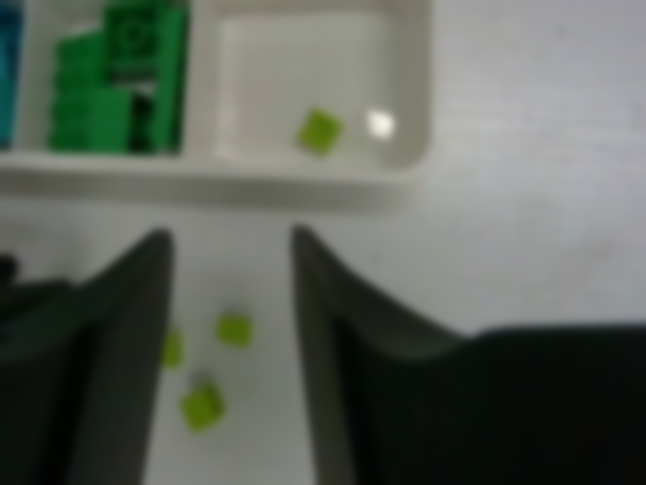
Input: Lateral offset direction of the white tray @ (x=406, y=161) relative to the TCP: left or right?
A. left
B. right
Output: B
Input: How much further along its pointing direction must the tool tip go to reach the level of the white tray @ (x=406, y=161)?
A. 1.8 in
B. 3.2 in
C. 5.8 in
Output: A
